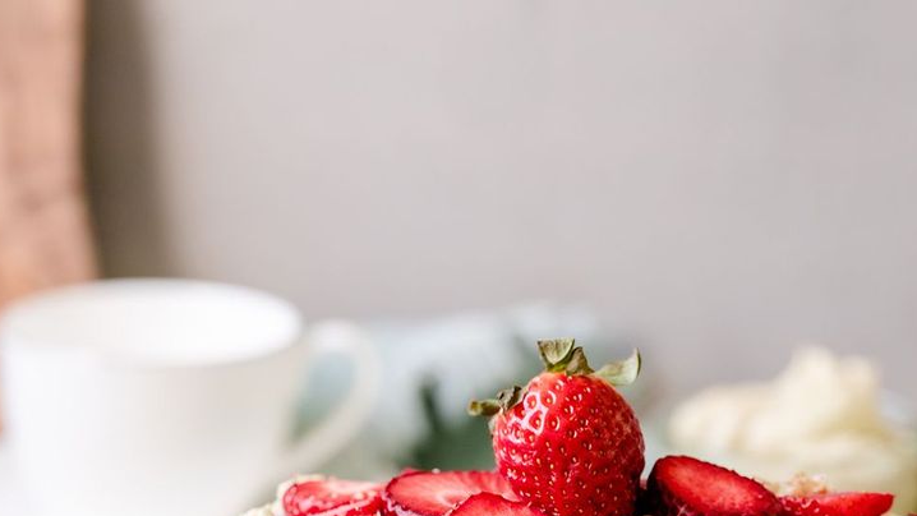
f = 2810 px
[request] Tell me the distance from the camera to the red strawberry seen at (570, 438). Roughly is fine. Spell it out.
[reply] Six hundred thirty-one millimetres.
[request] Tell me the distance from the camera to the white ceramic cup. Roughly is fine. Spell it out.
[reply] Eight hundred seventy-three millimetres.
[request] Tell me the distance from the camera to the point at (160, 81). Roughly is fine. Spell it out.
[reply] One thousand thirty millimetres.
[request] Tell me the distance from the camera to the point at (780, 328). Roughly is fine. Spell it out.
[reply] One thousand one hundred twenty millimetres.
[request] Tell me the distance from the camera to the point at (735, 308). Roughly is fine. Spell it out.
[reply] One thousand one hundred fourteen millimetres.
[request] Tell me the distance from the camera to the point at (567, 84). Roughly is fine. Spell it out.
[reply] One thousand sixty-seven millimetres.
[request] Calculate the distance from the white ceramic cup seen at (164, 408) to the point at (780, 328). Roughly is fine. Spell it out.
[reply] Three hundred twenty-two millimetres.
[request] For the log: distance between the point at (160, 81) and the red strawberry seen at (570, 438)? Roughly is fine. Spell it out.
[reply] Four hundred fifty-six millimetres.
